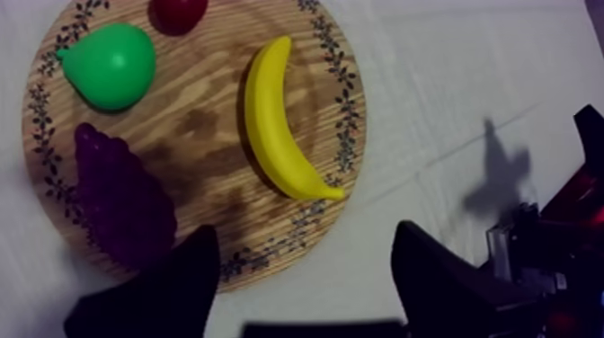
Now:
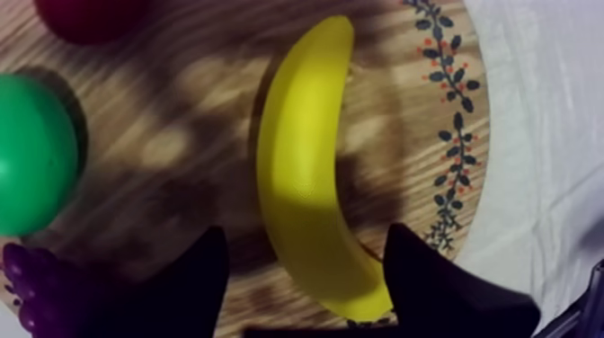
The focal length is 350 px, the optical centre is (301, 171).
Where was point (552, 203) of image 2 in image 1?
[425, 161]
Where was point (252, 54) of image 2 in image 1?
[243, 53]
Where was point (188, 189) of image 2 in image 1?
[202, 115]
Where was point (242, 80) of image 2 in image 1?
[237, 64]
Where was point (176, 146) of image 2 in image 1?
[201, 91]
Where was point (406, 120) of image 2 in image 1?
[317, 90]
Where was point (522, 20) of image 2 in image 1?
[384, 51]
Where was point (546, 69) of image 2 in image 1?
[404, 77]
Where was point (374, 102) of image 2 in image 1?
[300, 82]
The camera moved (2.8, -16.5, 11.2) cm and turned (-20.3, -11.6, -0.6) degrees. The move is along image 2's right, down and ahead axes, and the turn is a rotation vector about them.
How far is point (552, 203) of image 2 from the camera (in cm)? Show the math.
Match in image 1: (425, 161)
Lens distortion: too large to triangulate
Estimated depth ≈ 21.8 cm
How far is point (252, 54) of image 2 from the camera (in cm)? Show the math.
Match in image 1: (243, 53)
Lens distortion: too large to triangulate
Estimated depth ≈ 15.1 cm
